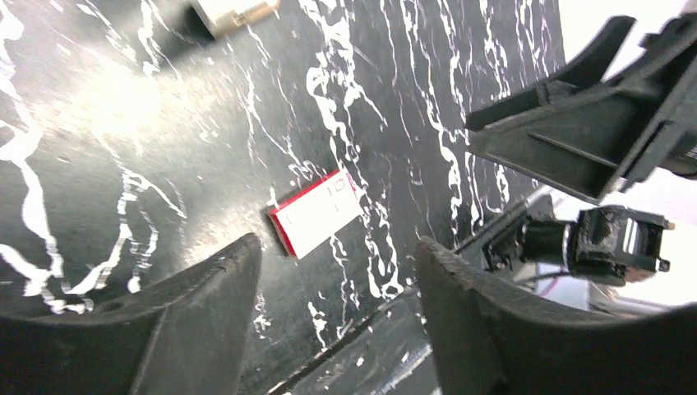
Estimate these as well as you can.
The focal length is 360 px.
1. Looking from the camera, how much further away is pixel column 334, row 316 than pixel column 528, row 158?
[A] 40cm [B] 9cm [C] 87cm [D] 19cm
[B] 9cm
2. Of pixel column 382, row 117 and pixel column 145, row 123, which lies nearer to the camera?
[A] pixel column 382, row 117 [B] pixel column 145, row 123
[B] pixel column 145, row 123
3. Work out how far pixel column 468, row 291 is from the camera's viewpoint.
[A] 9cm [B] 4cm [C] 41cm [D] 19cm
[A] 9cm
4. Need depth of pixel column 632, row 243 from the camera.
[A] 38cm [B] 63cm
[A] 38cm
